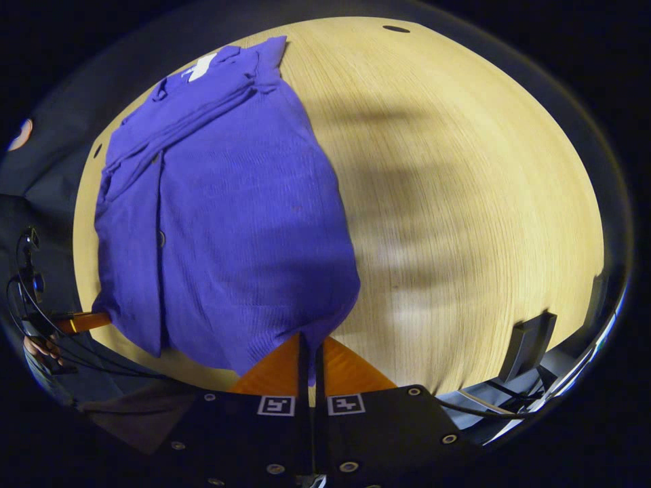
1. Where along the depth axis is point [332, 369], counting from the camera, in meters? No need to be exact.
0.09
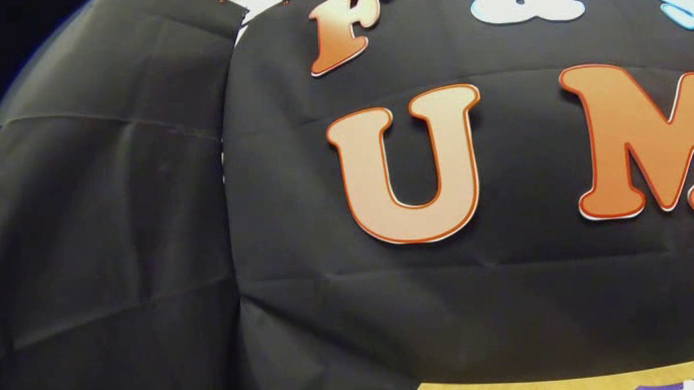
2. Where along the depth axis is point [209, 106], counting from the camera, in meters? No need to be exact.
0.82
